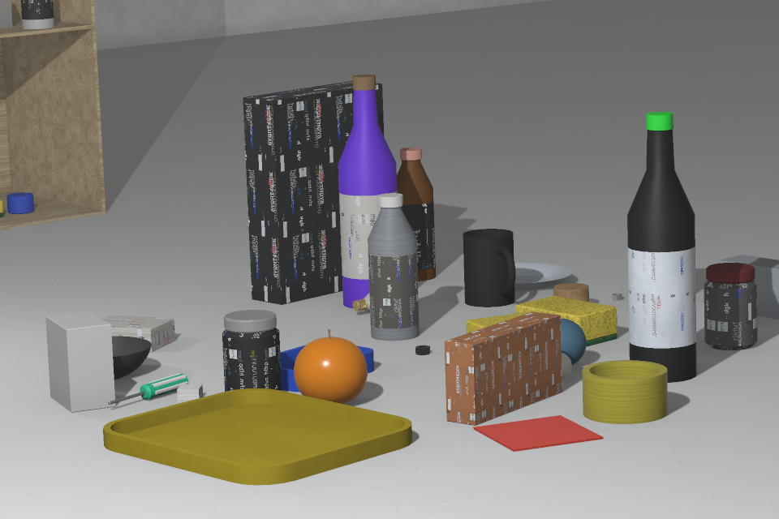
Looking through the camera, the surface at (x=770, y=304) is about 3.2 m away.
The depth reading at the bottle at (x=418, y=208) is 3.5 m.
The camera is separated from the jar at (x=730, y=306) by 3.0 m.
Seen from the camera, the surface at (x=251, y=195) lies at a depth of 3.4 m.
